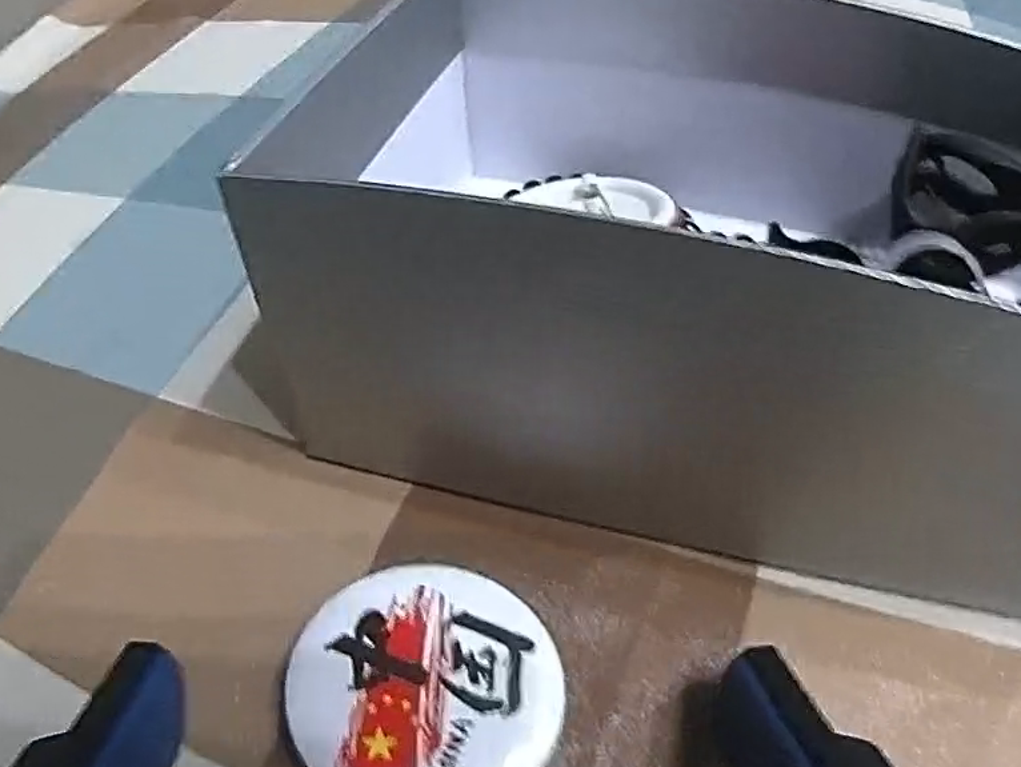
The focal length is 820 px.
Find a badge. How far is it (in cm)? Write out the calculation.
Pixel: (425, 695)
Edge pixels: (281, 696), (567, 696)
Span in the image = 567 - 281 = 286 px
Actual span ≈ 4.3 cm
Distance from the camera = focal length * actual span / span in the image = 820 * 4.3 / 286 = 12.3 cm
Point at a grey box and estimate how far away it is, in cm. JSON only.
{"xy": [835, 428], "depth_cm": 10.4}
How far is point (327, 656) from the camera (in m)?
0.123
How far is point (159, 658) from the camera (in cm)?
10.5
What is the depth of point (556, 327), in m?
0.108
